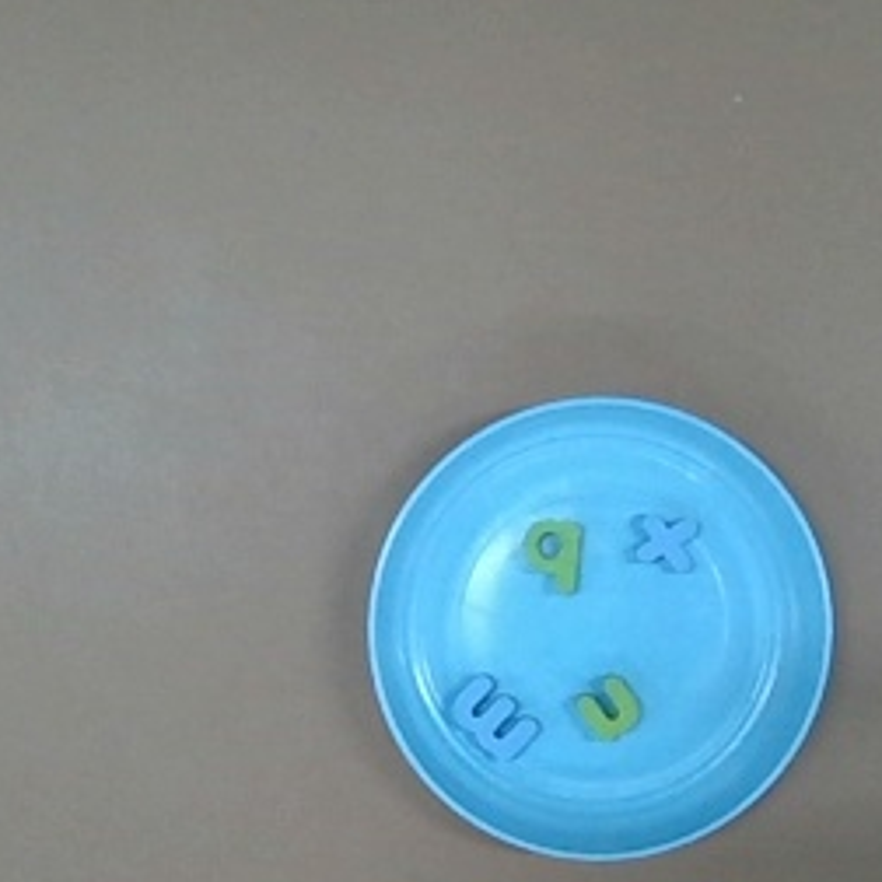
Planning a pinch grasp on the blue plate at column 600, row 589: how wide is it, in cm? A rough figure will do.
Around 20 cm across.
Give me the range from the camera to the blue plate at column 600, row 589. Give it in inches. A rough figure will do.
That's 24 in.
